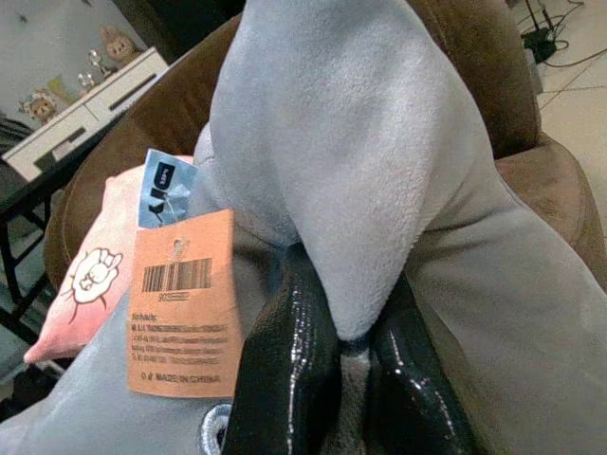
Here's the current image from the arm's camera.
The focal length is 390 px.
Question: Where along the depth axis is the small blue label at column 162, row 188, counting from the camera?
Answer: Depth: 12.3 cm.

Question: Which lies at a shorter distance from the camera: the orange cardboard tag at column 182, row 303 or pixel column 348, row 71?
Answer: Pixel column 348, row 71 is closer to the camera.

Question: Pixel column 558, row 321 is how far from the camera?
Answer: The camera is 10.6 cm from pixel column 558, row 321.

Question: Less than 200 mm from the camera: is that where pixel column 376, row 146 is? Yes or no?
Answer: yes

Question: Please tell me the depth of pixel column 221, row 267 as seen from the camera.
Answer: That's 9.8 cm.

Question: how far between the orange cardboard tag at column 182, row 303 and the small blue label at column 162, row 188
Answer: 4.1 cm or so.

